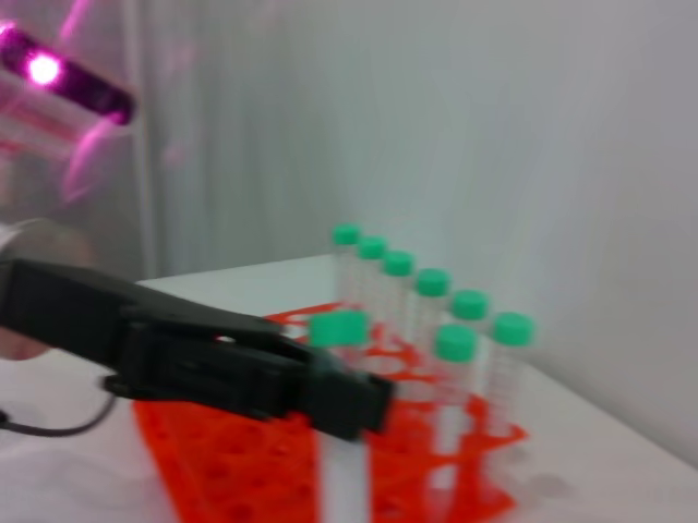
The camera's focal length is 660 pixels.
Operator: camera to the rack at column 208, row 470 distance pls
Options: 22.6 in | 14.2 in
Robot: 14.2 in
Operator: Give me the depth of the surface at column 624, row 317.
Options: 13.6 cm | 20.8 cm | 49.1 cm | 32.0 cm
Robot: 49.1 cm
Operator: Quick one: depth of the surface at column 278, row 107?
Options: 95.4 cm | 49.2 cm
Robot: 95.4 cm
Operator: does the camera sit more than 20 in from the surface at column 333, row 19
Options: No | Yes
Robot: Yes
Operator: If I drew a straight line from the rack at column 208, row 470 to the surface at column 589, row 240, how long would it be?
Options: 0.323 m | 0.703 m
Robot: 0.323 m
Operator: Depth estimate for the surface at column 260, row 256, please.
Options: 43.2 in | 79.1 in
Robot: 43.2 in
